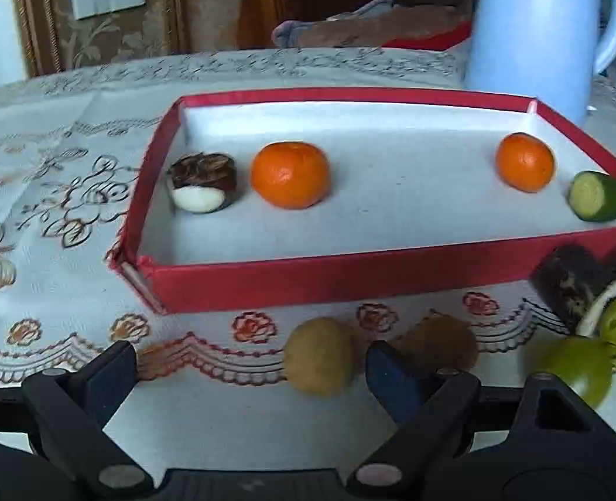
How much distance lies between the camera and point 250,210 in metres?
0.25

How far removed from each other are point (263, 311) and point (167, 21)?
982 millimetres

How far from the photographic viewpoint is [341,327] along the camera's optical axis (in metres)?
0.15

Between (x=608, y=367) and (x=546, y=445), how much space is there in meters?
0.10

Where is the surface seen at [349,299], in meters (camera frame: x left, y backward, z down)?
(-0.019, -0.194, 0.022)

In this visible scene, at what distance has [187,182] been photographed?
22.9 centimetres

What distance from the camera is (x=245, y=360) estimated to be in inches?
6.65

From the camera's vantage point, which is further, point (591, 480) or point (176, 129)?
point (176, 129)

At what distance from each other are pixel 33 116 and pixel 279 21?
2.885 ft

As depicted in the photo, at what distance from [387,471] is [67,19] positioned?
96.3 centimetres

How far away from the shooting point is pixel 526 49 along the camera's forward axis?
1.190 ft

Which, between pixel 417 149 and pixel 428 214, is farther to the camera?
pixel 417 149

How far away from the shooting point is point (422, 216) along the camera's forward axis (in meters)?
0.25

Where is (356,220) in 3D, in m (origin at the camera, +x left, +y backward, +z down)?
(-0.028, -0.246, -0.017)

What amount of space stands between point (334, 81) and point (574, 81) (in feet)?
0.88

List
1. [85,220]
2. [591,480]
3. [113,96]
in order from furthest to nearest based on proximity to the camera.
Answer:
[113,96] → [85,220] → [591,480]

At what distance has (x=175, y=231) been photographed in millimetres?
227

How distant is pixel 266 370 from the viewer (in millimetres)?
166

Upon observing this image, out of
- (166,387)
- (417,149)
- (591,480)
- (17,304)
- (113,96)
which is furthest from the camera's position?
(113,96)

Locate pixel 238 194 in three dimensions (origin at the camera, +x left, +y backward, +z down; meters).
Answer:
(0.042, -0.260, -0.033)

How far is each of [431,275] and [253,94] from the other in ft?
0.66

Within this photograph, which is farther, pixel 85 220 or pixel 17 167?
pixel 17 167

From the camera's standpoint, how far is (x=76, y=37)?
2.454ft
